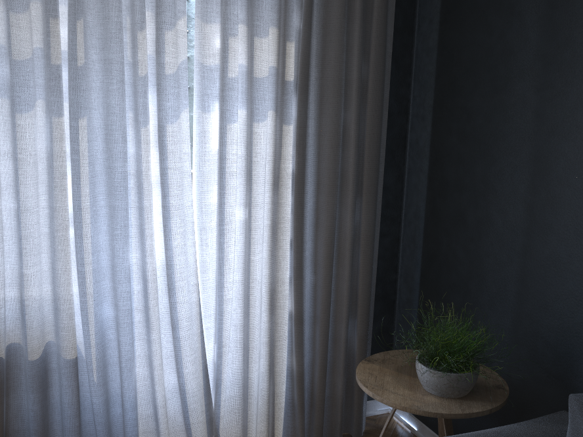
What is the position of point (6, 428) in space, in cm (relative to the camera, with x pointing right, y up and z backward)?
(-114, -84, -233)

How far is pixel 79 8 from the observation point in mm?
2162

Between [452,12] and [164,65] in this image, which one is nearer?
[164,65]

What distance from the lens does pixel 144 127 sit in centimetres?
229

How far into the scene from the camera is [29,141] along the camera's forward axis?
85.6 inches

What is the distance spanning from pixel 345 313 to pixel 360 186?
2.02 feet

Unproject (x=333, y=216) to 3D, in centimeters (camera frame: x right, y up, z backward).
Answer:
(20, 1, -271)

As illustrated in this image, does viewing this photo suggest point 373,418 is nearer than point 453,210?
No

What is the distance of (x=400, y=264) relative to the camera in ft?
10.3

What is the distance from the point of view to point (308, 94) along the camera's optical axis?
101 inches

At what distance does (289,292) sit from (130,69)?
120cm

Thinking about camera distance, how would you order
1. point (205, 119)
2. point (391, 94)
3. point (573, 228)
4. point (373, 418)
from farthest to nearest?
point (373, 418)
point (391, 94)
point (205, 119)
point (573, 228)

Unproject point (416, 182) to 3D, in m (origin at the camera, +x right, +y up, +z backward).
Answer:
(0.65, 0.19, -3.00)

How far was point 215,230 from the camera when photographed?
8.33 ft

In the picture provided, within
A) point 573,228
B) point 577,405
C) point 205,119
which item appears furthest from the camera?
point 205,119

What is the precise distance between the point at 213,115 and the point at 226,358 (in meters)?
1.07

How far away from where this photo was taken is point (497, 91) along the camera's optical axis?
245cm

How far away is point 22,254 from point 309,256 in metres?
1.22

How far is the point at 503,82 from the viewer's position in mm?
2418

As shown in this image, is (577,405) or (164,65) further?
(164,65)

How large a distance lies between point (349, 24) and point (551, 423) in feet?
5.97

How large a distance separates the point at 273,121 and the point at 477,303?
4.00ft

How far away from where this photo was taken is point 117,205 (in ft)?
7.58
